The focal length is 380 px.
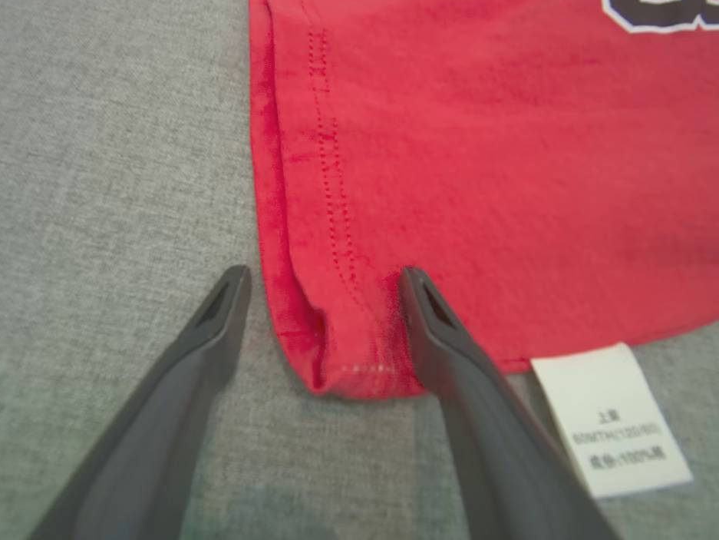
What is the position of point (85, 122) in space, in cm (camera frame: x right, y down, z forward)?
(-7.7, -4.2, 9.5)

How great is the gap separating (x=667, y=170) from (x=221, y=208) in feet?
0.488

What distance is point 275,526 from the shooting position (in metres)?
0.074

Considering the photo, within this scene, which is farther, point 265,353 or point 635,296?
point 635,296

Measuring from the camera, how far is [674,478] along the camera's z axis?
0.288ft

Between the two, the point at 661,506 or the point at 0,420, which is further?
the point at 661,506

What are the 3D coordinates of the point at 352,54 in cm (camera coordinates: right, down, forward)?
(-0.2, -7.5, 12.8)

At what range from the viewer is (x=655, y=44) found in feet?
0.508

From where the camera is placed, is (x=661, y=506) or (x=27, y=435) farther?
(x=661, y=506)

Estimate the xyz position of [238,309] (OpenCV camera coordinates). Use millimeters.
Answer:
(-27, 9, 83)

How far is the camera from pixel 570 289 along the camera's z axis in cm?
11.2

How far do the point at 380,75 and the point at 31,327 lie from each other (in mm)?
126

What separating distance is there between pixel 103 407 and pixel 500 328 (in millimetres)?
96

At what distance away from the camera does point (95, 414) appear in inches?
2.78

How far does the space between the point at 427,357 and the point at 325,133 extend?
72 millimetres

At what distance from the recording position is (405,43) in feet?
0.448

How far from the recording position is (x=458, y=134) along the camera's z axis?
0.416 ft

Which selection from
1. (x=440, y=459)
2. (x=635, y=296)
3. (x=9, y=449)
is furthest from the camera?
(x=635, y=296)

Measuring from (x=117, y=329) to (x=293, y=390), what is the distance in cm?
4.2

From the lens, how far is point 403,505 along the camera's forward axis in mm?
82

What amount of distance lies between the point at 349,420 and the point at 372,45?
12.4cm

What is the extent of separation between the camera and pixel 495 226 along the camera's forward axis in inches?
4.52

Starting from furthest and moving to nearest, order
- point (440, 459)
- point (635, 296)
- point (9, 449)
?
1. point (635, 296)
2. point (440, 459)
3. point (9, 449)
